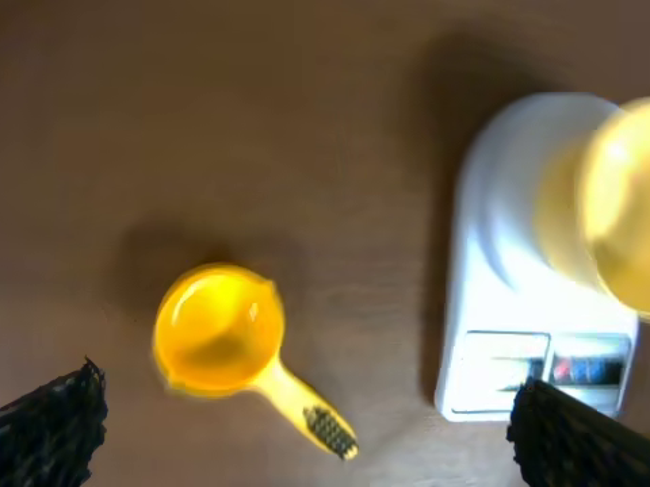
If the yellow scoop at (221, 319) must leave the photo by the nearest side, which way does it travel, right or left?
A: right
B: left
B: left
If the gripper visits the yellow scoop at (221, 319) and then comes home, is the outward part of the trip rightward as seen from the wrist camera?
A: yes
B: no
B: no
